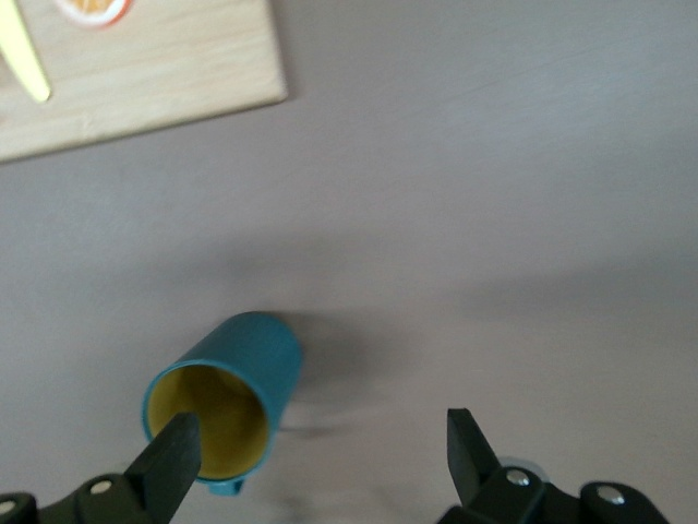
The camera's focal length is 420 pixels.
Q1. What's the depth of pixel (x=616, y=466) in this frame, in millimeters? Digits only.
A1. 328

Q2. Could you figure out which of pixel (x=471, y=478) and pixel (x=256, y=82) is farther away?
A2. pixel (x=256, y=82)

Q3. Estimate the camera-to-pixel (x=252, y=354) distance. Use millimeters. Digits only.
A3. 258

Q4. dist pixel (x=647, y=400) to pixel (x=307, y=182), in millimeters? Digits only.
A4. 302

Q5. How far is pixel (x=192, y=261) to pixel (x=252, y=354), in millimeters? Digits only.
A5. 106

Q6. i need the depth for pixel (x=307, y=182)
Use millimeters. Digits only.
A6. 304

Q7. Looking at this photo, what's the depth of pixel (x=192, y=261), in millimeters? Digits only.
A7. 323

